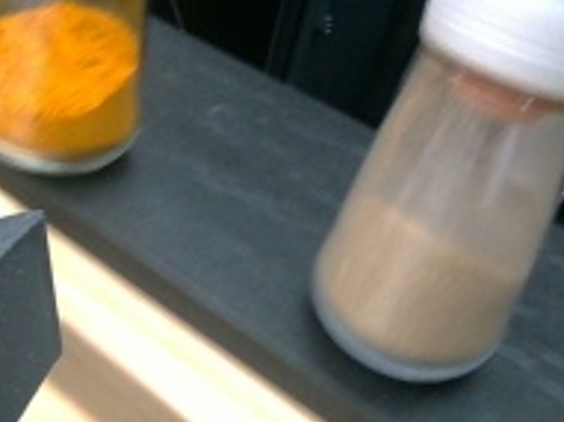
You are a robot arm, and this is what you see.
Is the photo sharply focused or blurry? It is blurry.
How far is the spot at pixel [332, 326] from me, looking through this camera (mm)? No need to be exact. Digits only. 179
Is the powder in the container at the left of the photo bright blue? No, it is orange-yellow.
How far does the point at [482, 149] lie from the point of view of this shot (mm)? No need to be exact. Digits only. 151
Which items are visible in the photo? Two containers of powder, a dark shelf-like surface and a dark gripper part.
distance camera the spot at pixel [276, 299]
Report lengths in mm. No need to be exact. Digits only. 189
